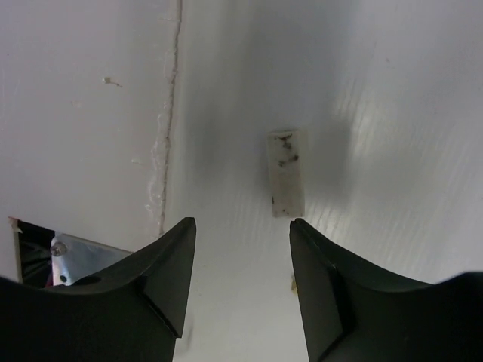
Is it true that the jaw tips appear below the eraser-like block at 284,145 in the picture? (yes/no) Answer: Yes.
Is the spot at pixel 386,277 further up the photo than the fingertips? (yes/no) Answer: No.
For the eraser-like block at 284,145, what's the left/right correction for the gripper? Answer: That's 2.6cm to the right.
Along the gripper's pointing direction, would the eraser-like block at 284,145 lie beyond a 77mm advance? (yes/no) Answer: no
